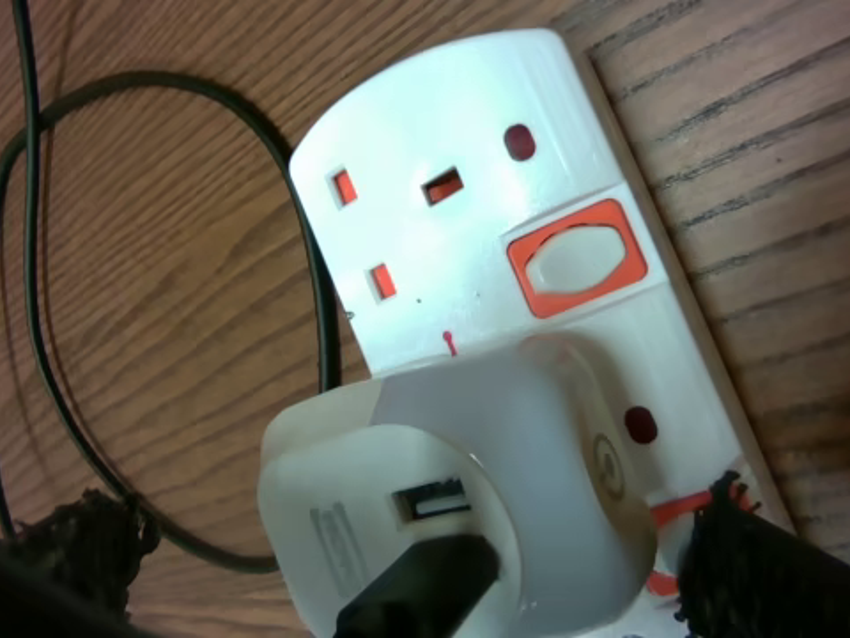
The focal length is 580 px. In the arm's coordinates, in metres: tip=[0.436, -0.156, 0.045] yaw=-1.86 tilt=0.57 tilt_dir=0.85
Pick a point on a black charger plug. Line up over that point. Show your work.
Black charger plug: pixel (424, 585)
Spot straight below the gripper: (416, 527)
Gap right in the picture ≈ 0.013 m
Gap up in the picture ≈ 0.006 m, ignoring height (the point only appears below the landing spot because of the viewpoint)
Picture right, in the arm's axes = (cos(yaw), sin(yaw)) = (cos(-1.86), sin(-1.86)) = (-0.285, -0.958)
Picture up, in the arm's axes = (-sin(yaw), cos(yaw)) = (0.958, -0.285)
Move = gap right × picture right + gap up × picture up = 0.013 × (-0.285, -0.958) + 0.006 × (0.958, -0.285) = (0.002, -0.014) m
Goal = tip + move = (0.436, -0.156) + (0.002, -0.014) = (0.438, -0.170) m
Length of the move = √(0.002² + (-0.014)²) = 0.014 m
Lined up already (within 0.02 m)? 0.014 < 0.02, so yes
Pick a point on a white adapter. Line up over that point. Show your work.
White adapter: pixel (459, 479)
Spot straight below the gripper: (416, 527)
Gap right in the picture ≈ 0.012 m
Gap up in the picture ≈ 0.014 m
Picture right, in the arm's axes = (cos(yaw), sin(yaw)) = (cos(-1.86), sin(-1.86)) = (-0.285, -0.958)
Picture up, in the arm's axes = (-sin(yaw), cos(yaw)) = (0.958, -0.285)
Move = gap right × picture right + gap up × picture up = 0.012 × (-0.285, -0.958) + 0.014 × (0.958, -0.285) = (0.010, -0.015) m
Goal = tip + move = (0.436, -0.156) + (0.010, -0.015) = (0.446, -0.171) m
Length of the move = √(0.010² + (-0.015)²) = 0.018 m
Lined up already (within 0.02 m)? 0.018 < 0.02, so yes
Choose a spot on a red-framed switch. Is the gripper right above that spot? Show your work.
Red-framed switch: pixel (576, 266)
Spot straight below the gripper: (416, 527)
Gap right in the picture ≈ 0.016 m
Gap up in the picture ≈ 0.041 m
Picture right, in the arm's axes = (cos(yaw), sin(yaw)) = (cos(-1.86), sin(-1.86)) = (-0.285, -0.958)
Picture up, in the arm's axes = (-sin(yaw), cos(yaw)) = (0.958, -0.285)
Move = gap right × picture right + gap up × picture up = 0.016 × (-0.285, -0.958) + 0.041 × (0.958, -0.285) = (0.035, -0.027) m
Goal = tip + move = (0.436, -0.156) + (0.035, -0.027) = (0.471, -0.183) m
Length of the move = √(0.035² + (-0.027)²) = 0.044 m
Lined up (within 0.02 m)? 0.044 ≥ 0.02, so no
